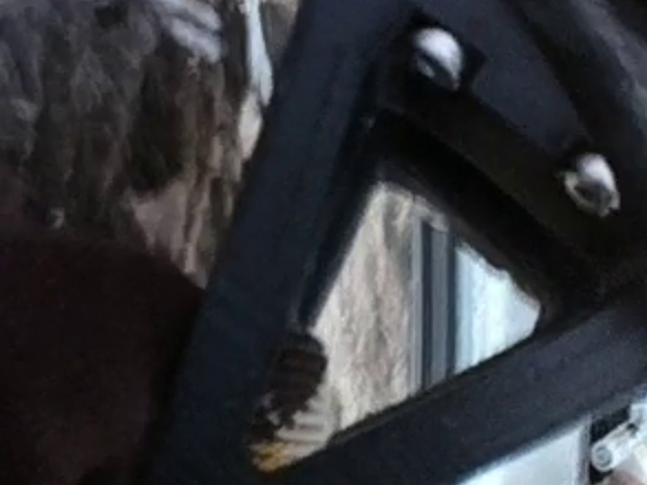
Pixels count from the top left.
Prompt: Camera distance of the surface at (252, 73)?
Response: about 14.7 cm

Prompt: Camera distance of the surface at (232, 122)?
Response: about 13.9 cm

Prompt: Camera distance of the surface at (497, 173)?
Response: about 9.1 cm

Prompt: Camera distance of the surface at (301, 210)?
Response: about 8.6 cm

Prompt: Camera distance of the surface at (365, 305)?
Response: about 19.6 cm

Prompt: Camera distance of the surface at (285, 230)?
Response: about 8.6 cm

